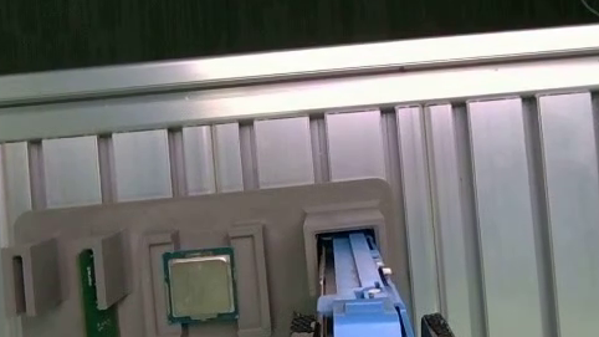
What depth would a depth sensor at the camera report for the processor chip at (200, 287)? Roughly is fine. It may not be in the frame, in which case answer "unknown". 250 mm
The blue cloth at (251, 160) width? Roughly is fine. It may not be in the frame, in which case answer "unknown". unknown
